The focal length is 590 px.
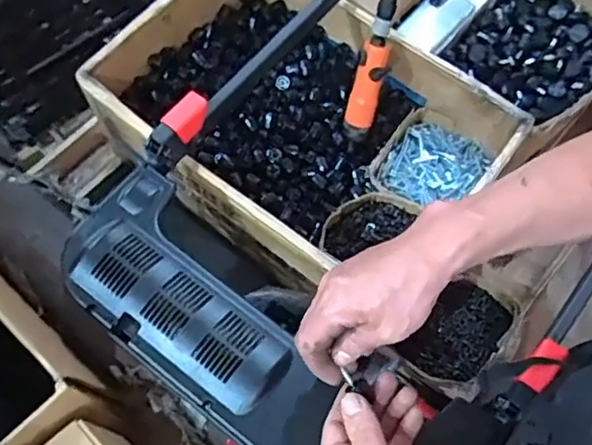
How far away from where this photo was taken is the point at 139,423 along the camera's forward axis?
677 mm

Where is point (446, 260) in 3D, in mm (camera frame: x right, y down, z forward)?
(115, 30, 447)

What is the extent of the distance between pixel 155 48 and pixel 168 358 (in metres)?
0.534

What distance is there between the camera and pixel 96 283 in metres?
0.623

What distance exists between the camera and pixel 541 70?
960 mm

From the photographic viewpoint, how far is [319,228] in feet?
2.744

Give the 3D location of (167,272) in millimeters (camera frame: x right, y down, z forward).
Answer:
(-135, 55, 629)

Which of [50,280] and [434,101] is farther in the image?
[434,101]

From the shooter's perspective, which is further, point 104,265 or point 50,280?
point 50,280

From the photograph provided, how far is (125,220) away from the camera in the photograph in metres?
0.659

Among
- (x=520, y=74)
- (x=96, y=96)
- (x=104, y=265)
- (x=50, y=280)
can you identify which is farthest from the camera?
(x=520, y=74)

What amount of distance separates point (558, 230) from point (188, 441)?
1.343 ft

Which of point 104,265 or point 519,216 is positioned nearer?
point 519,216

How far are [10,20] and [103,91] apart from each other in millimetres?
1212

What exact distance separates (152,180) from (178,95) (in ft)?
0.810

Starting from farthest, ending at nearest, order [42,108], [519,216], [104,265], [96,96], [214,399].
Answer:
1. [42,108]
2. [96,96]
3. [104,265]
4. [214,399]
5. [519,216]

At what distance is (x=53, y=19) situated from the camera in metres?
1.917

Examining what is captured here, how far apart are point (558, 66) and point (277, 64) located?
444 mm

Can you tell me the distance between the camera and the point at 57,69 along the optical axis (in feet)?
5.783

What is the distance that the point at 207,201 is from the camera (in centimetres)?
79.6

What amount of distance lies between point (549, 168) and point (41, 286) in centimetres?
55.5

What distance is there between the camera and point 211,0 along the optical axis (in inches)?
38.15

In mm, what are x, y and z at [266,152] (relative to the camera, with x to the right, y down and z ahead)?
(-43, -100, 887)
